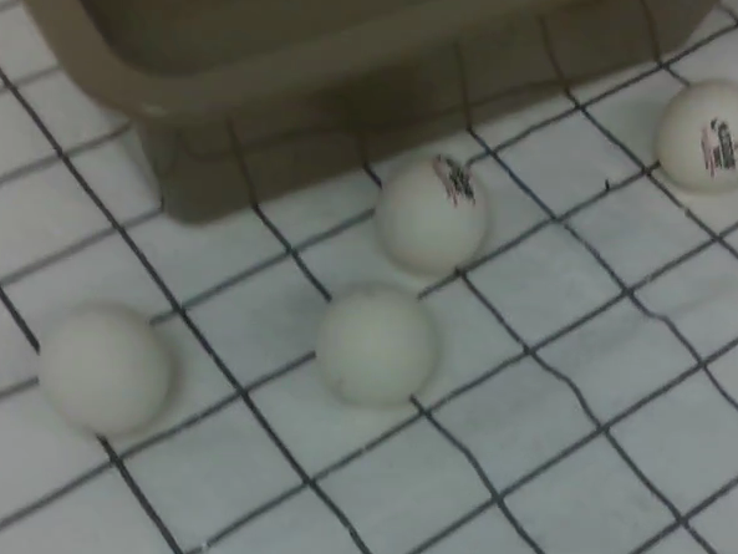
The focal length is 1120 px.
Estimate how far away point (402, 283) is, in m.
0.408
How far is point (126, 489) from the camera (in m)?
0.355
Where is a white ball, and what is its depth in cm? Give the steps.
Location: (106, 366)
Opposite edges: (64, 323), (151, 421)
Span in the image = √((151 − 64)² + (421 − 323)²) = 131 px
True span ≈ 4.0 cm
Distance from the camera = focal length × true span ÷ span in the image = 1120 × 4.0 ÷ 131 = 34.2 cm
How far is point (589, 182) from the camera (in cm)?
44.3
